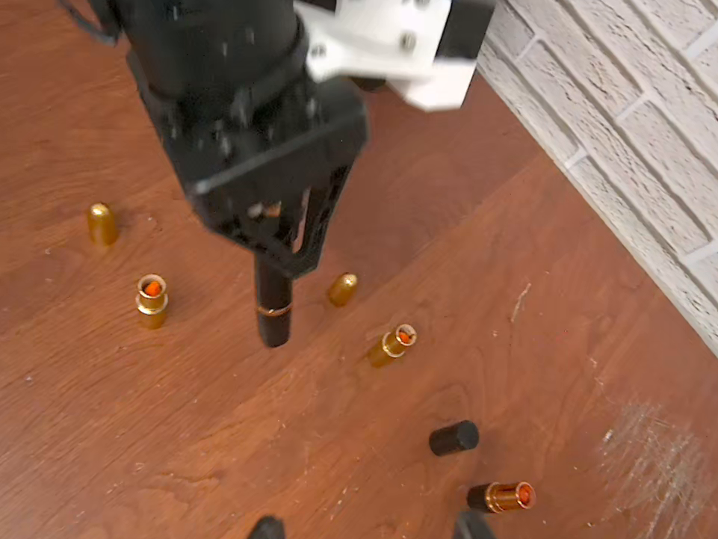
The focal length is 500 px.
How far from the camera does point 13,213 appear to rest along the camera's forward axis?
1.245 feet

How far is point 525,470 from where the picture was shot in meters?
0.439

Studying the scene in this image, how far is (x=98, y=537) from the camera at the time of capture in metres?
0.325

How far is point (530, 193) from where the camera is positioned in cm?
57.1

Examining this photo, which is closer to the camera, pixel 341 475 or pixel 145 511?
pixel 145 511

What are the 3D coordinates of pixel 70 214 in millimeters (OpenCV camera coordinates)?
(-219, -40, 393)

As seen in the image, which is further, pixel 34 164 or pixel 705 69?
pixel 705 69

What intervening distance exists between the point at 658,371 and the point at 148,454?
502mm

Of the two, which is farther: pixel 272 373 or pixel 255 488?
pixel 272 373

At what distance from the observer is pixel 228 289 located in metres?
0.412

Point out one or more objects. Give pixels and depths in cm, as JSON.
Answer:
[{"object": "black cap", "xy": [453, 439], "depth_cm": 38.8}, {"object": "gold tube", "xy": [151, 298], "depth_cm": 34.6}]

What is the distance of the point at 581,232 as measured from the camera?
22.68 inches

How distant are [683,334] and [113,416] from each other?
584mm

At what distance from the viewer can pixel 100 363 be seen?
0.362 metres

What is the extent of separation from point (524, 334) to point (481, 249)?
0.091 meters

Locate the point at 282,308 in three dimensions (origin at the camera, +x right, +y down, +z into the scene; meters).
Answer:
(-0.040, 0.019, 0.268)

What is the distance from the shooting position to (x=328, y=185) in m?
0.195

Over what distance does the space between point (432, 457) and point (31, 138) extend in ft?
1.307
